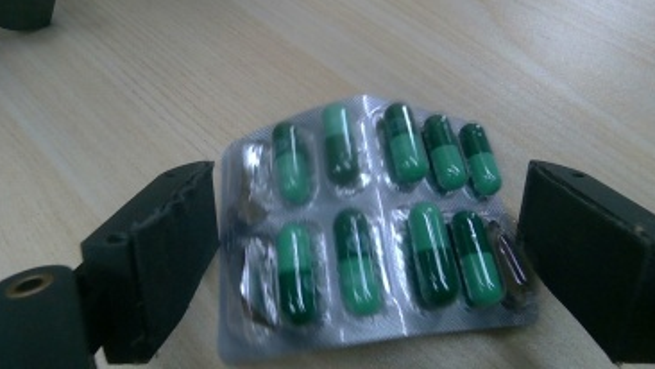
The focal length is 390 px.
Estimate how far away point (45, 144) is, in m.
0.117
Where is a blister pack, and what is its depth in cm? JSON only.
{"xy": [371, 257], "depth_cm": 8.0}
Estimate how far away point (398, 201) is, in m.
0.089
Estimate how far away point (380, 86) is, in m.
0.127
